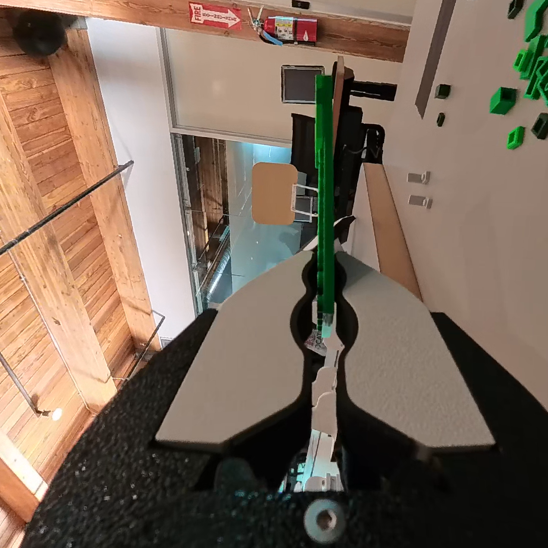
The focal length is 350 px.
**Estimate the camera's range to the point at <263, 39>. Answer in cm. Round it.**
212cm

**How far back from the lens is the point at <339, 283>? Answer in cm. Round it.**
11cm

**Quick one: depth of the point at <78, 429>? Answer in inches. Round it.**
187in

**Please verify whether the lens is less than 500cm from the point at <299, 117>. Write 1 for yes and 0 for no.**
1

